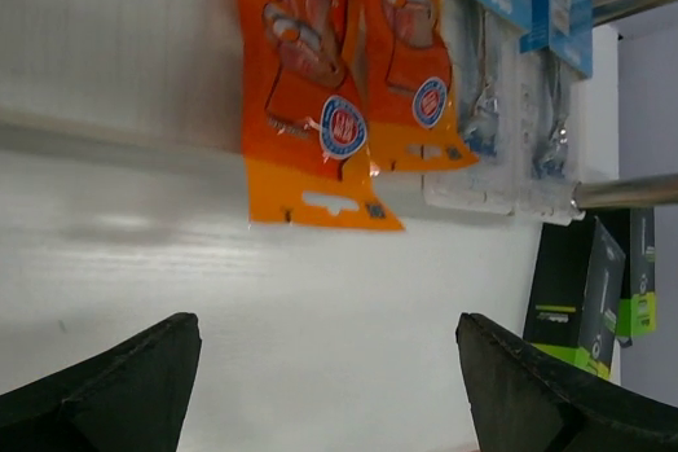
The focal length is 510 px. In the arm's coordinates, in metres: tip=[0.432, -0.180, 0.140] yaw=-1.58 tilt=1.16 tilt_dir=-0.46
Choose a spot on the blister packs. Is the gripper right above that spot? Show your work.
Blister packs: at (487, 64)
Where the gripper would land: (149, 316)
Offset right in the picture ≈ 0.168 m
Offset up in the picture ≈ 0.149 m
Picture right, in the arm's axes = (cos(yaw), sin(yaw)) = (cos(-1.58), sin(-1.58)) = (-0.009, -1.000)
Picture up, in the arm's axes = (-sin(yaw), cos(yaw)) = (1.000, -0.009)
Move = offset right * picture right + offset up * picture up = 0.168 * (-0.009, -1.000) + 0.149 * (1.000, -0.009) = (0.147, -0.169) m
Target = tip + move = (0.432, -0.180) + (0.147, -0.169) = (0.579, -0.349) m
Length of the move = sqrt(0.147^2 + (-0.169)^2) = 0.224 m
Lined up (within 0.02 m)? 0.224 >= 0.02, so no
